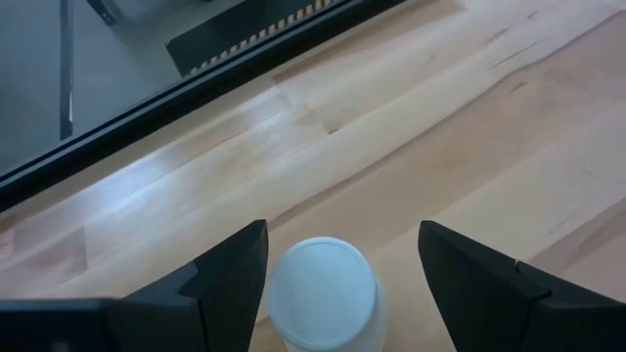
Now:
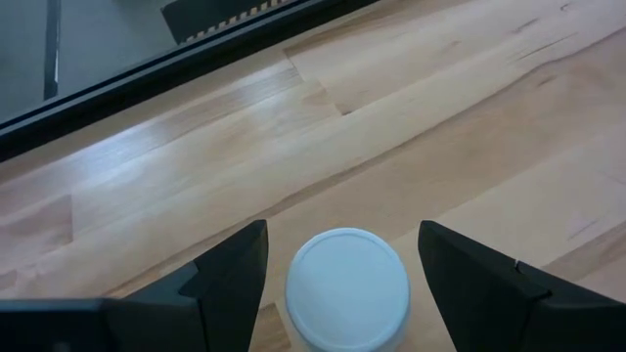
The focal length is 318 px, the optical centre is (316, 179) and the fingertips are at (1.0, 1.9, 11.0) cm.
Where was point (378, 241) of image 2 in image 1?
[351, 249]
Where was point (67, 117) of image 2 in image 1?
[82, 154]
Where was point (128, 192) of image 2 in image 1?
[138, 219]
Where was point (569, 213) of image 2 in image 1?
[549, 208]
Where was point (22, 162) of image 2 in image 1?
[41, 200]
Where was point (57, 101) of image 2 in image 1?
[71, 140]
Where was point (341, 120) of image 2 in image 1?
[329, 138]
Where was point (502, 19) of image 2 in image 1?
[474, 31]
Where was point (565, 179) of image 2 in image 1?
[544, 176]
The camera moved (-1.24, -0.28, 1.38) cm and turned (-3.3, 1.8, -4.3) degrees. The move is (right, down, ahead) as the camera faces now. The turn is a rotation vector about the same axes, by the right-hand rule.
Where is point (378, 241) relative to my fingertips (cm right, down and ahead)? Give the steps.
Match in image 1: (351, 249)
Lens distortion: small
Corrected for the turn = (351, 249) rotated by (3.3, -1.8, 4.3) degrees = (336, 232)
Shift in x = 336 - 378 = -42 px
Pixels from centre = 336 - 316 = 20 px
Depth = (focal length * move right - pixels from centre * move ahead) / shift = (318 * (-1.24) - 20 * 1.38) / (-42) = (-394.32 - 27.6) / (-42) = -421.92 / (-42) = 10.0 cm
Right of the camera = (x - centre x) * depth / focal length = (378 - 316) * 10.0 / 318 = 1.9 cm
Down from the camera = (y - centre y) * depth / focal length = (241 - 179) * 10.0 / 318 = 1.9 cm
From the fingertips = (right, down, depth) - fingertips = (1.9, 1.9, 10.0) - (1.0, 1.9, 11.0) = (0.9, 0.0, -1.0) cm
Between the fingers? yes
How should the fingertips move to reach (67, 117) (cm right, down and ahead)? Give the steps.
Match in image 1: (82, 154)
Lens distortion: small
Corrected for the turn = (82, 154) rotated by (3.3, -1.8, 4.3) degrees = (68, 116)
Shift in x = 68 - 67 = 1 px, too small to triangulate
Estimated depth ~ 23.4 cm
Right of the camera ~ -18.6 cm
Down from the camera ~ -4.6 cm
From the fingertips = (right, down, depth) - fingertips = (-18.6, -4.6, 23.4) - (1.0, 1.9, 11.0) = (-19.6, -6.5, 12.4) cm
Between the fingers? no
